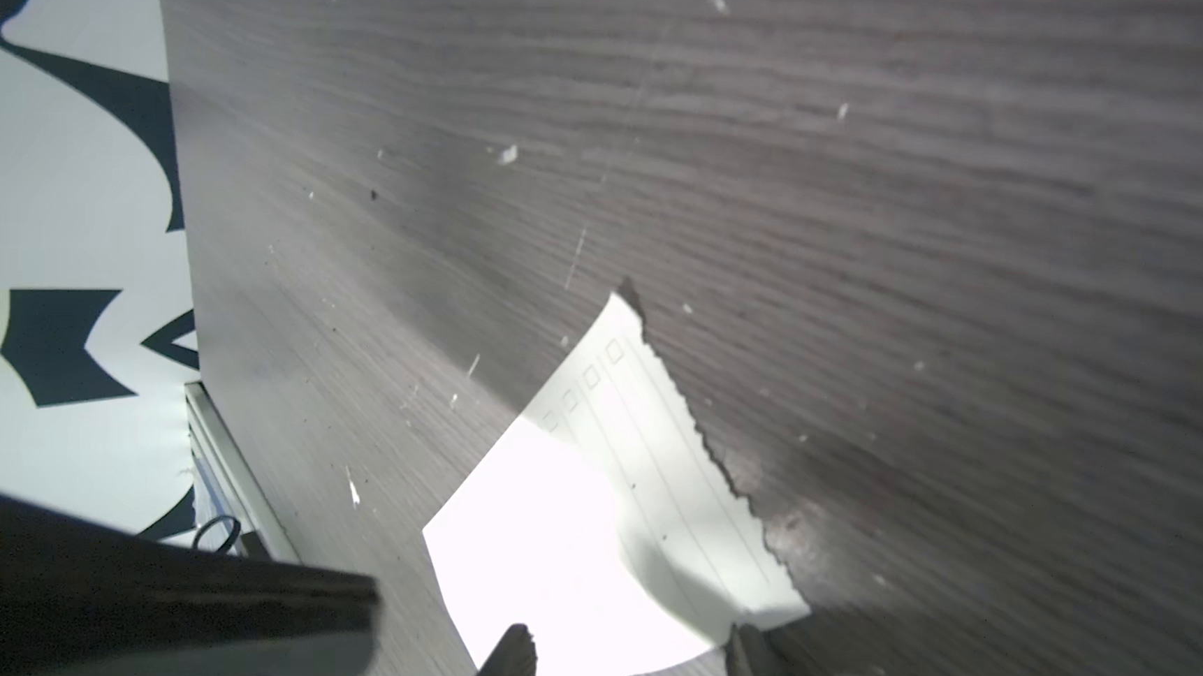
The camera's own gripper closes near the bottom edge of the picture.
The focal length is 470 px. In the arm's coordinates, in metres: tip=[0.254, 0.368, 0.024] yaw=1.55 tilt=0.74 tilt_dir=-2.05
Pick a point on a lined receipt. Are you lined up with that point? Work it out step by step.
Lined receipt: pixel (598, 540)
Spot straight below the gripper: (686, 614)
Gap right in the image ≈ -0.026 m
Gap up in the image ≈ 0.008 m
Image right, in the arm's axes = (cos(yaw), sin(yaw)) = (cos(1.55), sin(1.55)) = (0.021, 1.000)
Image up, in the arm's axes = (-sin(yaw), cos(yaw)) = (-1.000, 0.021)
Move = gap right × image right + gap up × image up = -0.026 × (0.021, 1.000) + 0.008 × (-1.000, 0.021) = (-0.009, -0.026) m
New position = tip + move = (0.254, 0.368) + (-0.009, -0.026) = (0.245, 0.342) m
Length of the move = √((-0.009)² + (-0.026)²) = 0.028 m
Lined up (within 0.02 m)? 0.028 ≥ 0.02, so no
